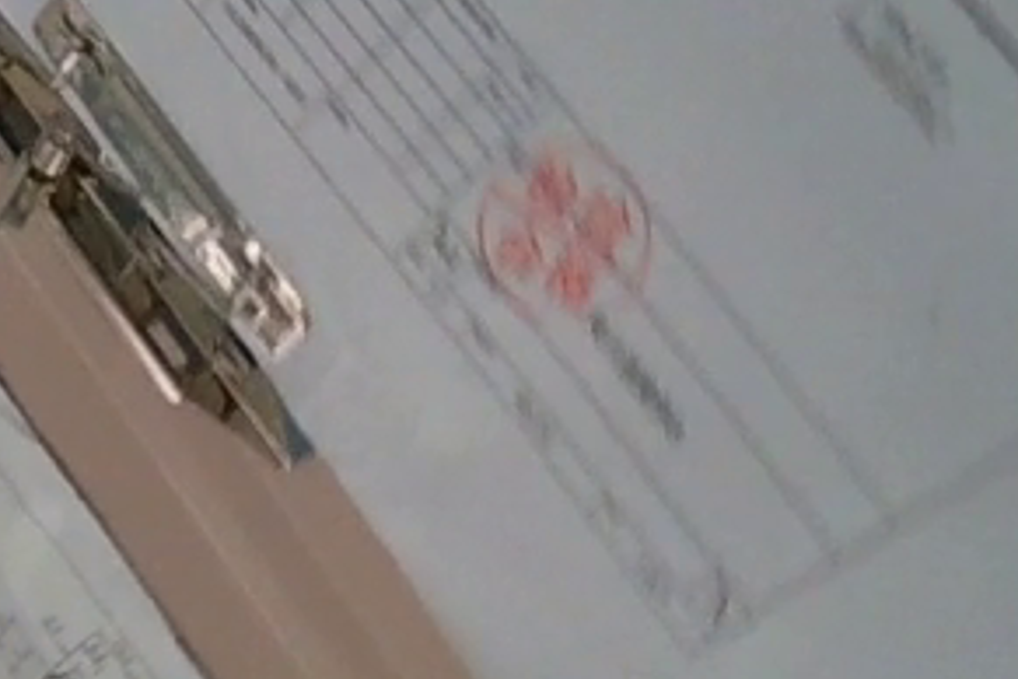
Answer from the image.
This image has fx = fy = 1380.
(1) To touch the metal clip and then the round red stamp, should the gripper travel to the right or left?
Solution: right
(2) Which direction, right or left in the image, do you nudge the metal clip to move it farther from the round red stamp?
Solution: left
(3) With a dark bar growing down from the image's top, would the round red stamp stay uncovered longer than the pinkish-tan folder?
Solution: no
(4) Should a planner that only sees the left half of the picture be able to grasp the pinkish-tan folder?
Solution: yes
